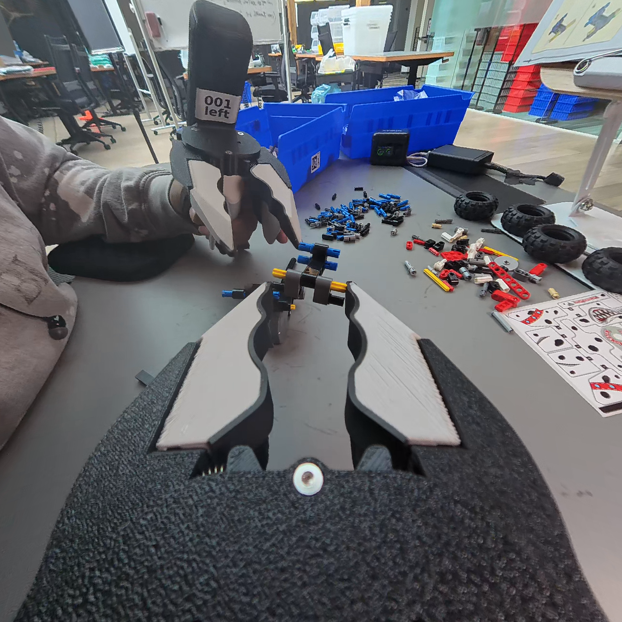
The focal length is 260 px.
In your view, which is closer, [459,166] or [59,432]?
[59,432]

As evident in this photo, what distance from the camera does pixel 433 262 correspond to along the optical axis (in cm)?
31.8

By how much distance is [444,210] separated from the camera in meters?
0.412

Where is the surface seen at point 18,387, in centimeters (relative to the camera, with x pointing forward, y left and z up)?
(20.4, 22.8, -6.0)

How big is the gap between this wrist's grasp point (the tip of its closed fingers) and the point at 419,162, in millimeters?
573

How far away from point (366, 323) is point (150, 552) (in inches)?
3.32

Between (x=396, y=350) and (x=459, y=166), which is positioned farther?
(x=459, y=166)

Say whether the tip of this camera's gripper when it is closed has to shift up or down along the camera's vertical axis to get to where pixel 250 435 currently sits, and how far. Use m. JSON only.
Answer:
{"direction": "down", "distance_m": 0.048}

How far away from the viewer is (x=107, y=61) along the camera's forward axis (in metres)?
4.296

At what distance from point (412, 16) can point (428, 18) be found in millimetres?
466

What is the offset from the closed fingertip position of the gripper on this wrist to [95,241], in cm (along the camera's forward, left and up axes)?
(20.4, 29.5, 8.1)

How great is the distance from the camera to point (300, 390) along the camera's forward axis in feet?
0.688

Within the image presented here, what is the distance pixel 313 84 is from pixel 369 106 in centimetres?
528.4

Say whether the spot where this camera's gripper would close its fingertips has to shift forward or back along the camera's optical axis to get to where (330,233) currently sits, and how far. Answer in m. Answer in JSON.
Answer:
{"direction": "forward", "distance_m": 0.217}

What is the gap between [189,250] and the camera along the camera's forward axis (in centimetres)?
37.0

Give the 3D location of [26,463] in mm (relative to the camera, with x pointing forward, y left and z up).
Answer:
(182, 198, -106)

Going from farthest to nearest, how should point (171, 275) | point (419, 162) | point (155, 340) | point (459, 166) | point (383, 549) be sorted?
point (419, 162), point (459, 166), point (171, 275), point (155, 340), point (383, 549)

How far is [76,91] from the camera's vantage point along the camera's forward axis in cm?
327.6

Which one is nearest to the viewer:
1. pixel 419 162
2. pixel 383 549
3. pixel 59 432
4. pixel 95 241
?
pixel 383 549

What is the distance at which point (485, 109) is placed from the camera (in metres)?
4.125

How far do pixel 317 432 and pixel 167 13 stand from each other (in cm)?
264.1

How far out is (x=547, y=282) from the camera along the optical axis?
28.2 cm

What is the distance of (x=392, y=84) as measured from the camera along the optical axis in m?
4.605

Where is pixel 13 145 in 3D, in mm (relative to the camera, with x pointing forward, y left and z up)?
(293, 335, 186)

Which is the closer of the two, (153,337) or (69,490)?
(69,490)

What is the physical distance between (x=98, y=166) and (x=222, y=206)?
291 millimetres

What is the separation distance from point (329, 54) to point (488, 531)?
10.900ft
